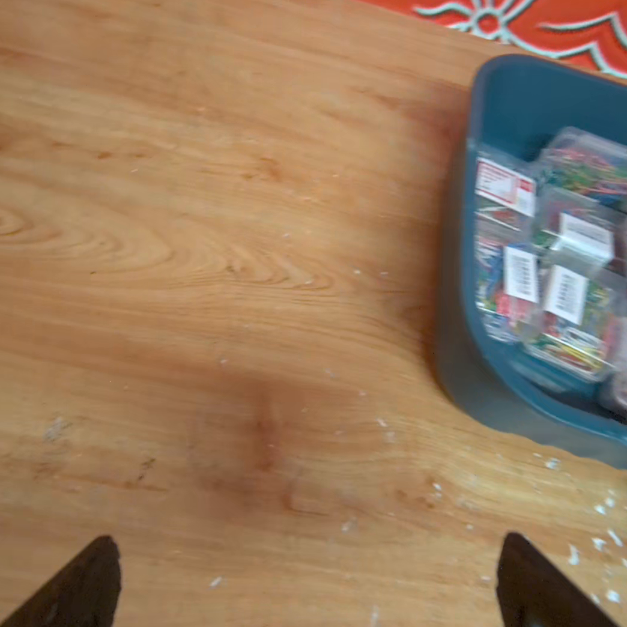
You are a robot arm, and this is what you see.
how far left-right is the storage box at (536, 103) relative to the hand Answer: 16.3cm to the right or so.
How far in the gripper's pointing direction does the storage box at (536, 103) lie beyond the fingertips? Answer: 26.3cm forward.
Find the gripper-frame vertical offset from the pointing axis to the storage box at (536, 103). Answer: I'd say 9.1cm up.
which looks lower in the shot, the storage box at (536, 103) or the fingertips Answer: The fingertips are lower in the shot.
